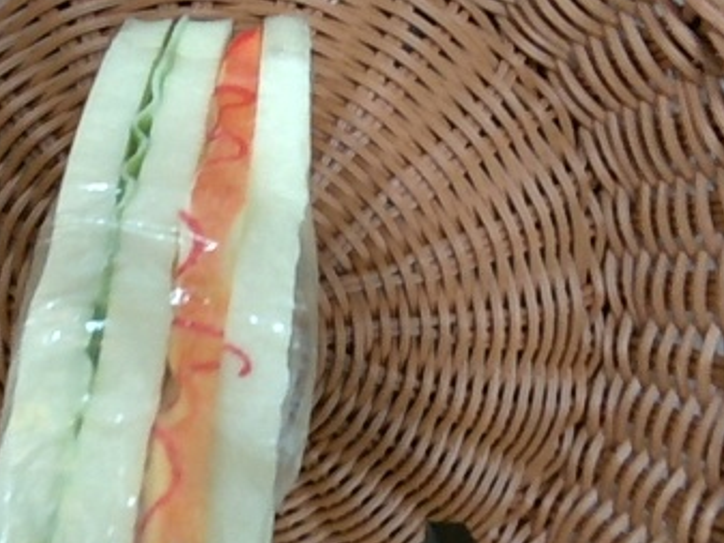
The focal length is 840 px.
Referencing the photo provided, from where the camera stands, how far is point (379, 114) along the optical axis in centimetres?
21.7

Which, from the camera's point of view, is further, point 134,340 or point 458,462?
point 458,462

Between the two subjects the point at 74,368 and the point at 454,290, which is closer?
the point at 74,368

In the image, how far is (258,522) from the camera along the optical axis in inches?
5.49

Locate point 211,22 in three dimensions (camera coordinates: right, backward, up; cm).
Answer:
(-3.6, -19.5, 5.9)

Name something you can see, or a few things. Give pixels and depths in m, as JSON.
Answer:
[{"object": "basket", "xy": [585, 170], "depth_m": 0.232}, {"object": "sandwich", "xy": [153, 406], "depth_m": 0.141}]

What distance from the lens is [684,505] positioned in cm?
22.3

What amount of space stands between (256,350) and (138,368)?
22 mm

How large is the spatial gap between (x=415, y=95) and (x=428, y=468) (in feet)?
0.354

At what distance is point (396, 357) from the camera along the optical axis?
0.239m

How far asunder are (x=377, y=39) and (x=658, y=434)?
0.416ft

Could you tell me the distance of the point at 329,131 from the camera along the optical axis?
217mm

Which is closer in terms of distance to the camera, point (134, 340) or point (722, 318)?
point (134, 340)

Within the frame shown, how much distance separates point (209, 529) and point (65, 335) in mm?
44

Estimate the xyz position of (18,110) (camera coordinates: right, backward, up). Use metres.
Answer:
(-0.090, -0.208, 0.042)

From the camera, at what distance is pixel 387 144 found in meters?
0.219

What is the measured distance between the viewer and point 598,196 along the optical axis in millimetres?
237

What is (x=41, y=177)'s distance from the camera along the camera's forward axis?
0.697 ft
